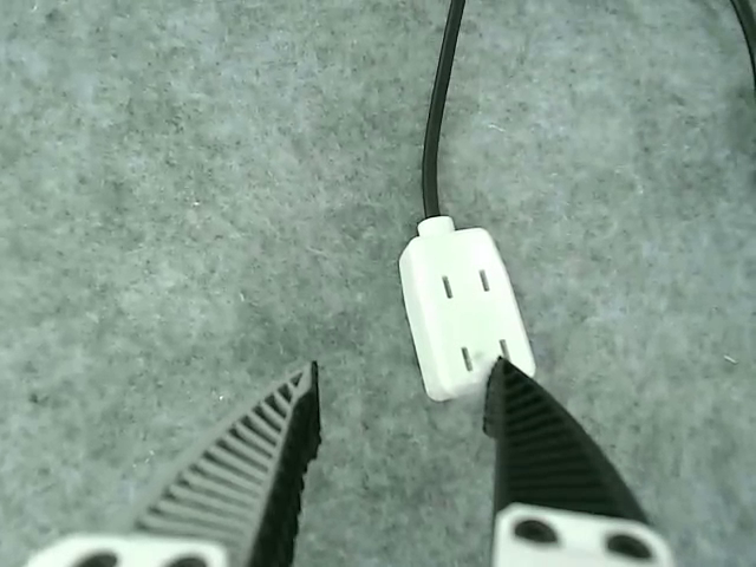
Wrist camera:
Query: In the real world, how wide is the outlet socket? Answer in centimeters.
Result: 3.3
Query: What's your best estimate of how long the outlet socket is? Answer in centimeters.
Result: 5.5
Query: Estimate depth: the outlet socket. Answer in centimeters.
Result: 15.8
